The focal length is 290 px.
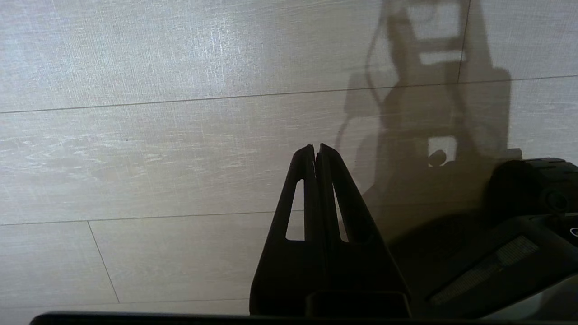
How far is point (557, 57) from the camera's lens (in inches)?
15.92

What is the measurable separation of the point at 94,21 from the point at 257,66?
22.9 centimetres

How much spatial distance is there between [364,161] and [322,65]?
162 millimetres

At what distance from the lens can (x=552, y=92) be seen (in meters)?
0.422

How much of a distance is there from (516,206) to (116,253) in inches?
26.85

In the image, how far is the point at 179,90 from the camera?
0.427 metres

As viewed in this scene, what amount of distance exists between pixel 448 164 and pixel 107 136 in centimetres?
54.2

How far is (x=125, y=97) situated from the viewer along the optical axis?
0.432 metres

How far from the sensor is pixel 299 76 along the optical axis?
41.8 centimetres

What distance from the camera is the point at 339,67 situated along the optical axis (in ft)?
1.353

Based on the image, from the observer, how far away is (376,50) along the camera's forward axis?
40.3 cm

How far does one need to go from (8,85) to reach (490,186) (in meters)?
0.765

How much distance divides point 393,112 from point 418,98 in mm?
39

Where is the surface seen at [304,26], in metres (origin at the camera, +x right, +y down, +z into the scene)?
(0.018, -0.190, 0.392)

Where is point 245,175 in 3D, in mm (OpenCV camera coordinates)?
(-74, 13, 477)

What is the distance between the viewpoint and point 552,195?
1.320ft

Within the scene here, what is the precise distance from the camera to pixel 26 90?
43.1cm

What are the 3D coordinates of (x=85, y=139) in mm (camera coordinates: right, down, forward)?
(-326, -44, 458)
